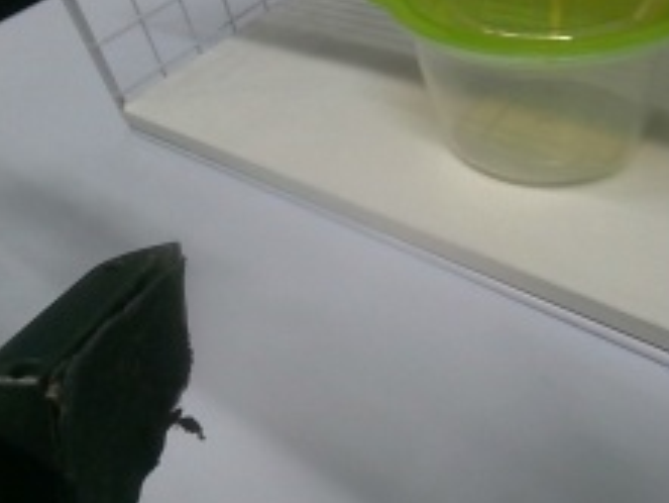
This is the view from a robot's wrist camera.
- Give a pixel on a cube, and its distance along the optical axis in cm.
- There isn't a cube in this view.
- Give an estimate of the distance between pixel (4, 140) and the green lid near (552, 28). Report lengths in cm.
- Close to 28.6 cm.
